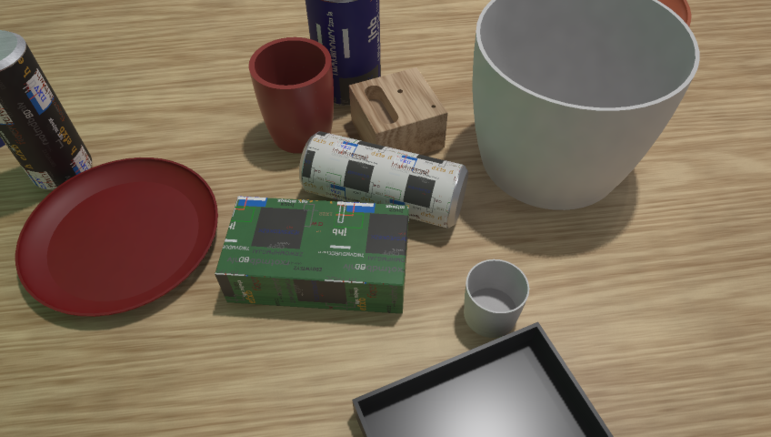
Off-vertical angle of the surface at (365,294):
0°
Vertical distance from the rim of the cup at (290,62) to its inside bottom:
7.9 centimeters
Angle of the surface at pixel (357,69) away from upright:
0°
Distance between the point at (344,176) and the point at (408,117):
8.5 centimeters
